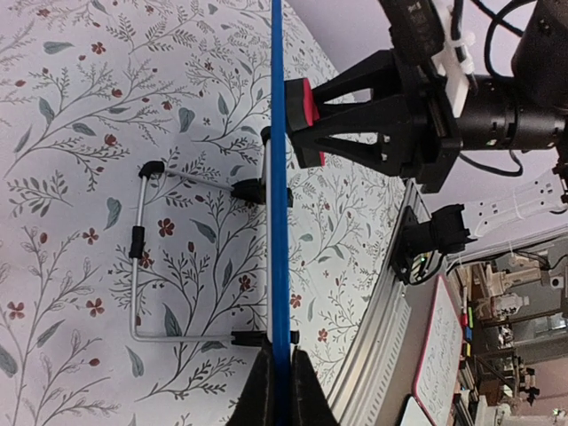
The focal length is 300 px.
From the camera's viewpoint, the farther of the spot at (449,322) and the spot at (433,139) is the spot at (449,322).
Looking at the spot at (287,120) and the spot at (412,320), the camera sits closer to the spot at (287,120).
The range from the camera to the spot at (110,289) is 20 cm.
